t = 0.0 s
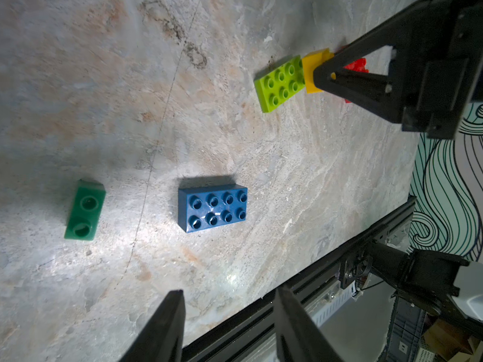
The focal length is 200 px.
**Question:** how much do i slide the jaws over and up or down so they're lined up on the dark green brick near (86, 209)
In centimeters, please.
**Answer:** left: 8.4 cm; up: 2.1 cm

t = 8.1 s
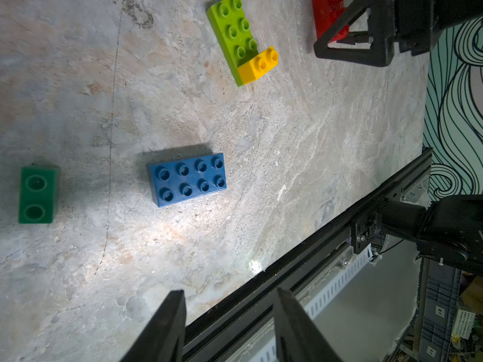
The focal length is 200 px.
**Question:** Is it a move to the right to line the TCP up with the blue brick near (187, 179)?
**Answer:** no

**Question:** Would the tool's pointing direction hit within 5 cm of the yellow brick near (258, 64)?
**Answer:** no

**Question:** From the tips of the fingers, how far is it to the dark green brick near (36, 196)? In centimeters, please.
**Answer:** 12.2 cm

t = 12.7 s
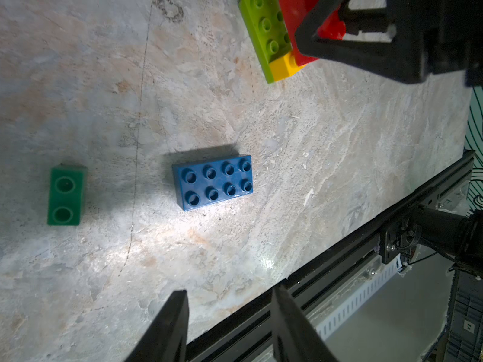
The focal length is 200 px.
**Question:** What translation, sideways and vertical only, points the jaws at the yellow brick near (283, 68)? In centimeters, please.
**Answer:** right: 4.4 cm; up: 9.3 cm

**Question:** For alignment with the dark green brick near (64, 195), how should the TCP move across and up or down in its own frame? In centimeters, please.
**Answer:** left: 9.3 cm; up: 3.0 cm

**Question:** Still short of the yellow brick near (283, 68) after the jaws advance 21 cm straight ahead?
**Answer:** no

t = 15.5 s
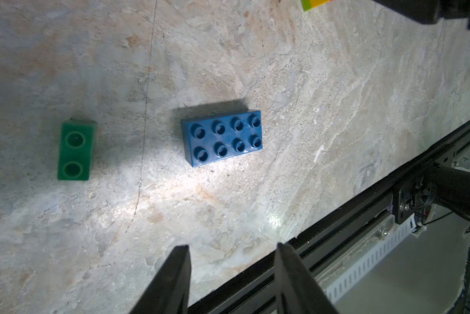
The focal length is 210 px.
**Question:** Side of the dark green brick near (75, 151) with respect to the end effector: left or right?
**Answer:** left

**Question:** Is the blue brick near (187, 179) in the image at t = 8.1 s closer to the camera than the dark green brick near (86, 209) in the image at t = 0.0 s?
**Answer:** no

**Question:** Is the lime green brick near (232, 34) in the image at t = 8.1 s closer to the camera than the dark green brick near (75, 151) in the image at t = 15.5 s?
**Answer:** no

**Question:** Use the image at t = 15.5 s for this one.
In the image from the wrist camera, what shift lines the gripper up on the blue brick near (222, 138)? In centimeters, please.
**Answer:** left: 0.7 cm; up: 1.4 cm

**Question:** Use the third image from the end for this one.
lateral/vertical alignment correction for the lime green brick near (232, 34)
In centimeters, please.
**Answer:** right: 0.4 cm; up: 11.8 cm

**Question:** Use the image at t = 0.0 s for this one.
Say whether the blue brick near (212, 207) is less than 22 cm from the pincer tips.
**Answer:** yes

